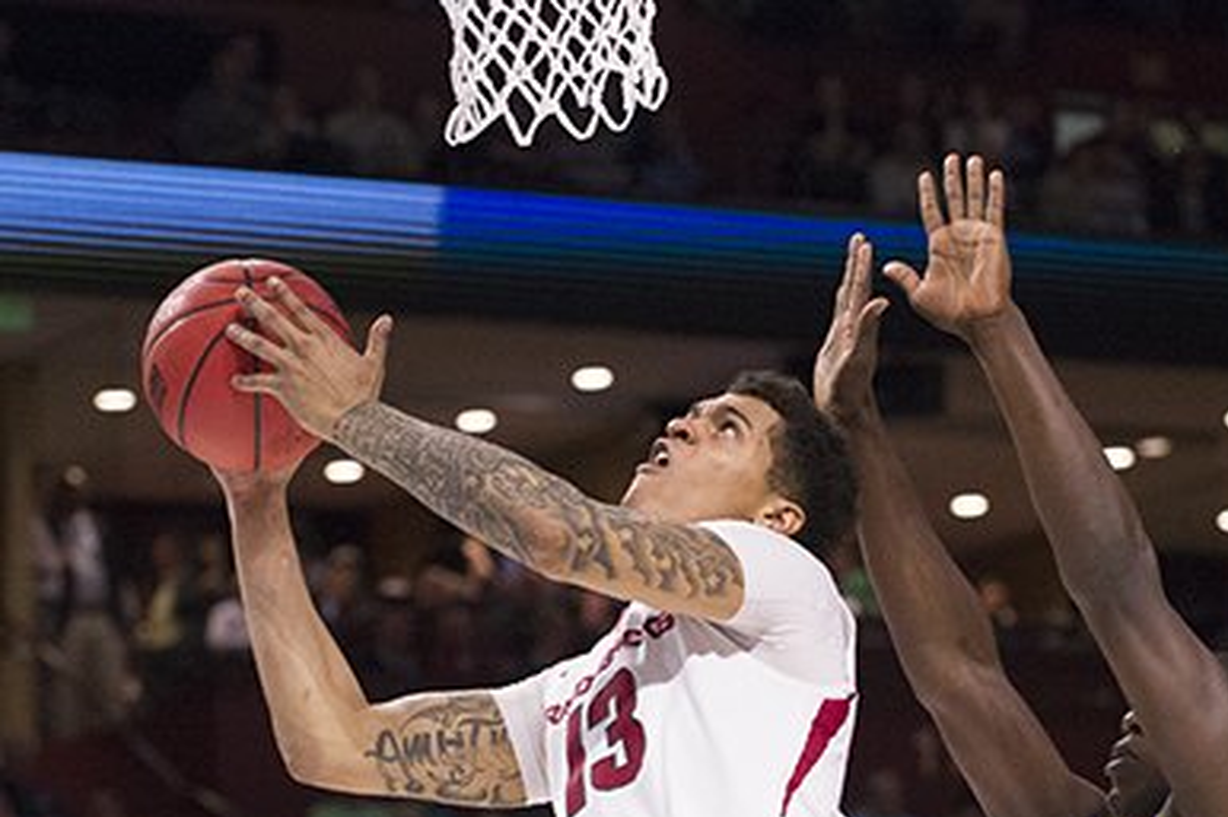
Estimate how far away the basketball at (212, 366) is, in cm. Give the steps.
Edges: (244, 259), (244, 473)
True size: about 28.2 cm
Apparent size = 473 - 259 = 214 px
Focal length: about 5750 px
Distance = focal length * true size / apparent size = 5750 * 28.2 / 214 = 757.7 cm
